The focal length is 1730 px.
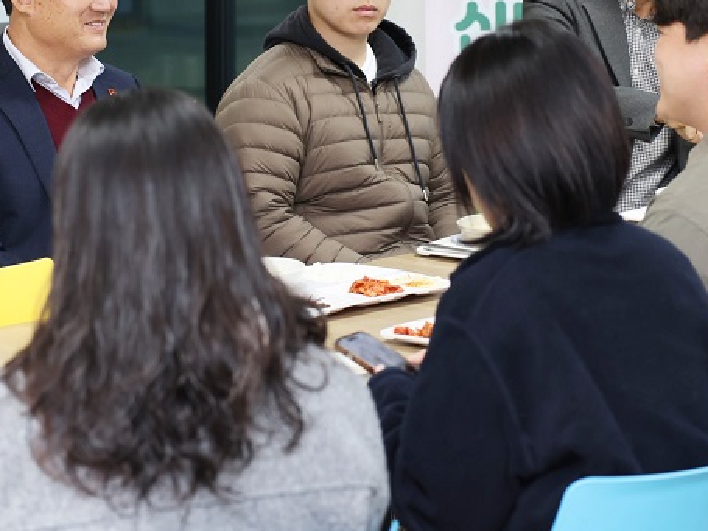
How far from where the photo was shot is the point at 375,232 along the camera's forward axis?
3.57 m

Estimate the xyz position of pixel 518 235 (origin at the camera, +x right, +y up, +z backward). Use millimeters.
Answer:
(174, 31, -1825)

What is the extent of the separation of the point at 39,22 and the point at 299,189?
61 cm

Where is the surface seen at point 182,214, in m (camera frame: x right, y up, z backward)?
(-0.15, 0.04, -1.49)

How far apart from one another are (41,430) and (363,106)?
2167mm

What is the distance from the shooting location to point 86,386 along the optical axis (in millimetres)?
1487

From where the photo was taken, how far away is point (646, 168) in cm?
370

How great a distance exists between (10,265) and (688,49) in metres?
1.49

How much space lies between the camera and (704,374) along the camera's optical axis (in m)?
1.89

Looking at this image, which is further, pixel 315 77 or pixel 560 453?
pixel 315 77

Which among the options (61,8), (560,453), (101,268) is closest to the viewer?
(101,268)

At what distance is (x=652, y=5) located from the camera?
7.80 feet

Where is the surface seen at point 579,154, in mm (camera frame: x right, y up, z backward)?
(239, 117, -1824)

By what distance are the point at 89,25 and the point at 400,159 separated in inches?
27.6

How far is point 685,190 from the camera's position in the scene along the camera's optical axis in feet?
7.22

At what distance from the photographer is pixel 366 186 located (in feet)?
11.7

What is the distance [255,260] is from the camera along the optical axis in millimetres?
1541

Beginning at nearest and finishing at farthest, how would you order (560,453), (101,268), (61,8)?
(101,268)
(560,453)
(61,8)

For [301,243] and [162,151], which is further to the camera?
[301,243]

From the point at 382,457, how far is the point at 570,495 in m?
0.24

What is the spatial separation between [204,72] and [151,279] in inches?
224

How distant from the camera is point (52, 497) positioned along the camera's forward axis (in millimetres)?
1495

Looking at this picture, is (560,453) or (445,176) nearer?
(560,453)
